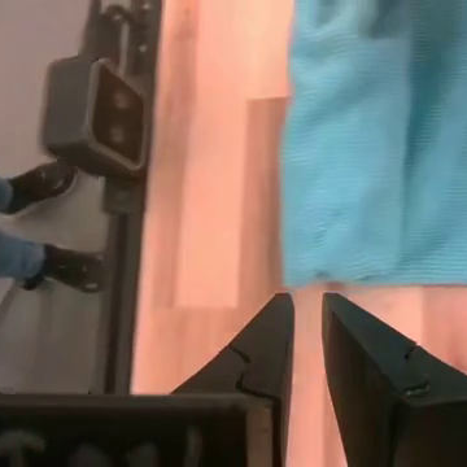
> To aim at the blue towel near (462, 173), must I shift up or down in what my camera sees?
up
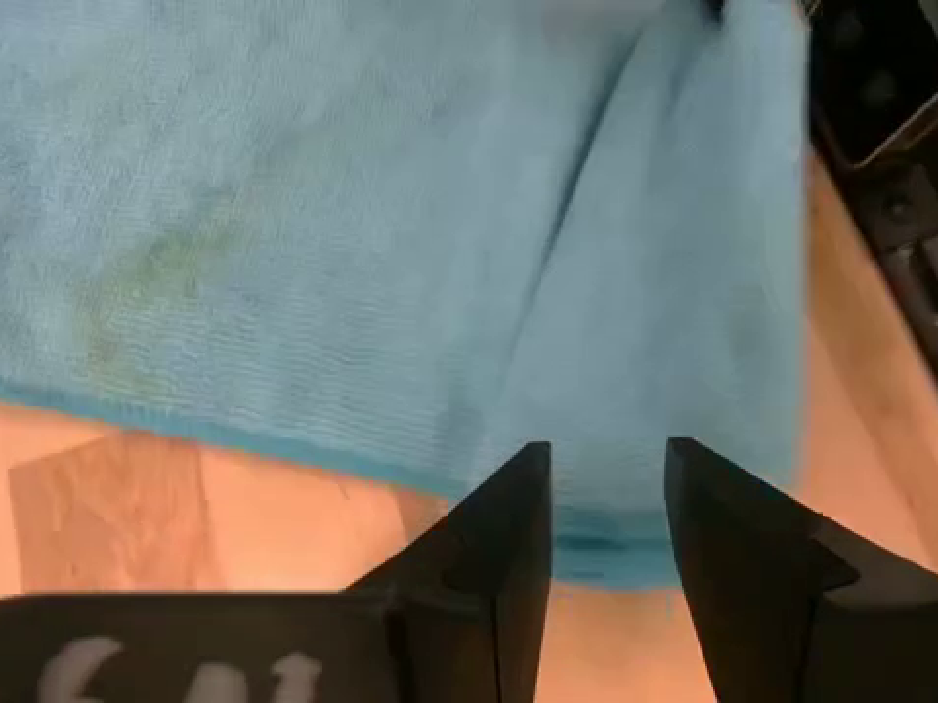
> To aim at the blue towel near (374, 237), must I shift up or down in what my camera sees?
up
